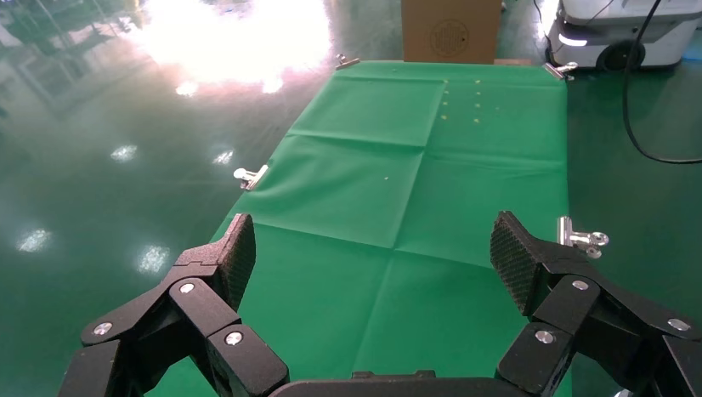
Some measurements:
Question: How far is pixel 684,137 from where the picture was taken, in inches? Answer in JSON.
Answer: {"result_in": 62.3}

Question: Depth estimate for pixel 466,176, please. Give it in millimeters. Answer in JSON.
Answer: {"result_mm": 701}

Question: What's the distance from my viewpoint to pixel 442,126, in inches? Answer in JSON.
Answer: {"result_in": 32.0}

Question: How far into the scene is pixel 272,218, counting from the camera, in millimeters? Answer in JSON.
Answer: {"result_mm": 682}

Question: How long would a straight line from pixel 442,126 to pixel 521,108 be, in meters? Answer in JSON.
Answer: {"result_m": 0.181}

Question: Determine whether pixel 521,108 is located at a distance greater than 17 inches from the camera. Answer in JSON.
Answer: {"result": true}

